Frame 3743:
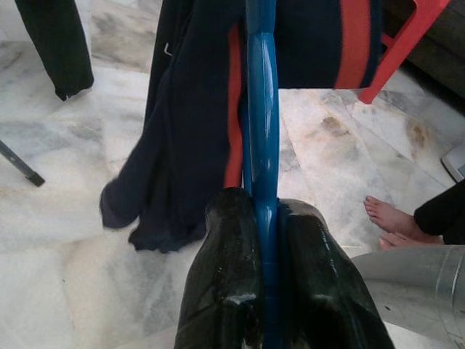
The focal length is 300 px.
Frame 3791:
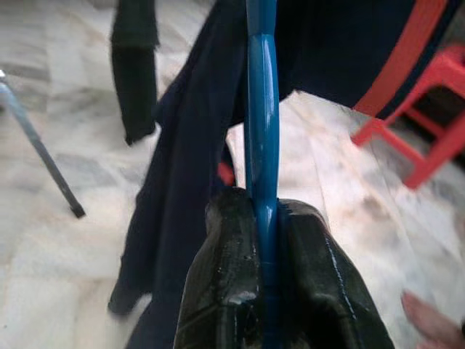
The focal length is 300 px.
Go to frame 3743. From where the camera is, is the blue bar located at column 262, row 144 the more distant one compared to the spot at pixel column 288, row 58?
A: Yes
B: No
B: No
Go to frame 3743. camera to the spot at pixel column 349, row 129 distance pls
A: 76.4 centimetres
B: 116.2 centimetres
B: 116.2 centimetres
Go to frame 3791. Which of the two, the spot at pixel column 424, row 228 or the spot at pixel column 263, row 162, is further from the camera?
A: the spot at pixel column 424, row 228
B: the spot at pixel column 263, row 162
A: the spot at pixel column 424, row 228
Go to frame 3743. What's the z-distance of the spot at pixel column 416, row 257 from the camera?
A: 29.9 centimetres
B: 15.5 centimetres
A: 29.9 centimetres
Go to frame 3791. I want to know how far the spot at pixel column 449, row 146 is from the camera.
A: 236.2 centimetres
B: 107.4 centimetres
B: 107.4 centimetres
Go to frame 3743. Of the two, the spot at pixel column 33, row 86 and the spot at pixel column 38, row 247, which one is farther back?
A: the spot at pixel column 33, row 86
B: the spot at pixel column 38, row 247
A: the spot at pixel column 33, row 86
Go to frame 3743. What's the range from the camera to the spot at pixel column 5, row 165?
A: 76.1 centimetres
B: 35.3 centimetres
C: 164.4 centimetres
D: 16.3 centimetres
A: 76.1 centimetres
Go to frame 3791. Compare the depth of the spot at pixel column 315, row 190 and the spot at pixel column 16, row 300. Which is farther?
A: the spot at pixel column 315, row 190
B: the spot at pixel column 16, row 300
A: the spot at pixel column 315, row 190
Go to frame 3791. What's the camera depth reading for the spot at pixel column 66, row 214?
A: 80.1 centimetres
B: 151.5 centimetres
A: 80.1 centimetres
